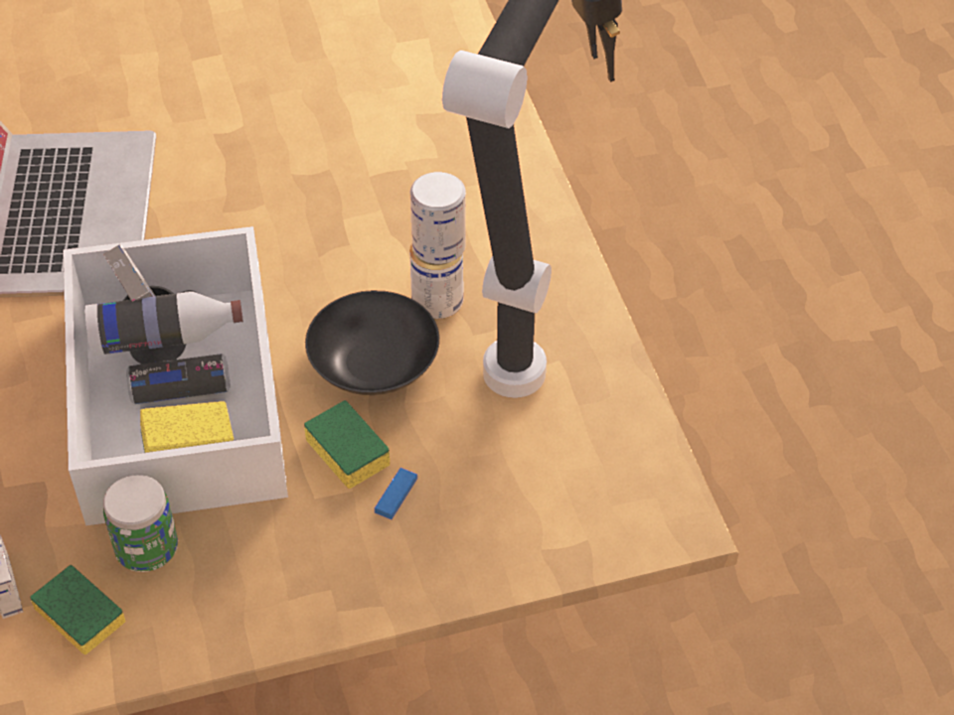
Straight-line distance, the jar @ x=140, y=523 to the can @ x=178, y=378: 28 centimeters.
From where the picture was taken, the can @ x=178, y=378 is about 225 centimeters away.
The jar @ x=140, y=523 and the surface at x=341, y=161 differ in depth, and the closer of them is the jar @ x=140, y=523.
